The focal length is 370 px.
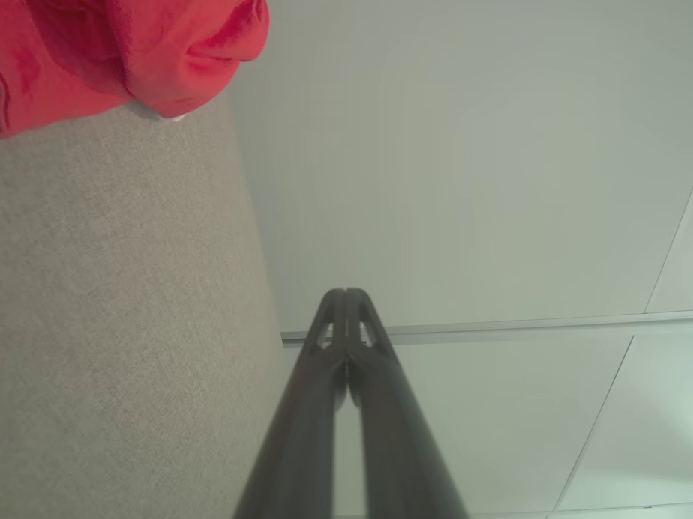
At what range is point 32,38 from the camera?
0.431 feet

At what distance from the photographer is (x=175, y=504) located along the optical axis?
9.38 inches

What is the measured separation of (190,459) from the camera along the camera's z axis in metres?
0.259

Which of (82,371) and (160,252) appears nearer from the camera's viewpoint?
(82,371)

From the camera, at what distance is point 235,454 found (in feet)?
1.102

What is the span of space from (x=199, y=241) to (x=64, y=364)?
0.474ft

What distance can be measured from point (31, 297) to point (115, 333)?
0.051 meters

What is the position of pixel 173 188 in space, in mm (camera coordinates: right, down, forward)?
(-122, -50, 259)

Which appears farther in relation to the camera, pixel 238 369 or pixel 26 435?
pixel 238 369

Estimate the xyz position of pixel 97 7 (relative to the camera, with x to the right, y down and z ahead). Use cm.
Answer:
(-9.8, -10.0, 14.3)

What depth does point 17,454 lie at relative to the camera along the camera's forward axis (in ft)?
0.456

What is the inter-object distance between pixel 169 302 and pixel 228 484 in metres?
0.189

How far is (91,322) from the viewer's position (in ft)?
0.587

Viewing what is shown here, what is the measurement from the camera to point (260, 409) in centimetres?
41.4

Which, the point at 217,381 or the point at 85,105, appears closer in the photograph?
the point at 85,105

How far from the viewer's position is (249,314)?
0.399 meters

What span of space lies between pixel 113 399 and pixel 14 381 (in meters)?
0.058

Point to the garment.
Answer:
[96, 46]
